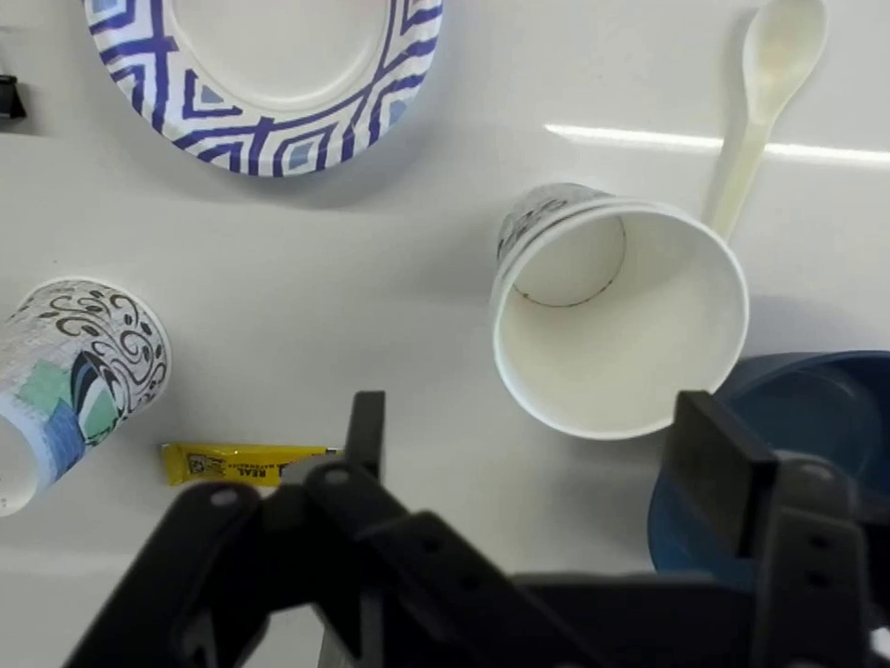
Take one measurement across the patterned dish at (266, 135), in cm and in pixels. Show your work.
Actual size ≈ 12.9 cm
Edge pixels: (120, 88), (418, 88)
Size in the image = 418 - 120 = 298 px
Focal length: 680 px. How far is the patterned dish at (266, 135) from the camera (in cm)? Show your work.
Depth = focal length · actual size / size in the image = 680 · 12.9 / 298 = 29.4 cm
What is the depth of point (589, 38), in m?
0.314
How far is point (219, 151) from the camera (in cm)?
30.4
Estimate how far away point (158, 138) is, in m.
0.338
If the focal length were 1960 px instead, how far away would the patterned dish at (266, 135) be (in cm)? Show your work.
Depth = focal length · actual size / size in the image = 1960 · 12.9 / 298 = 84.8 cm
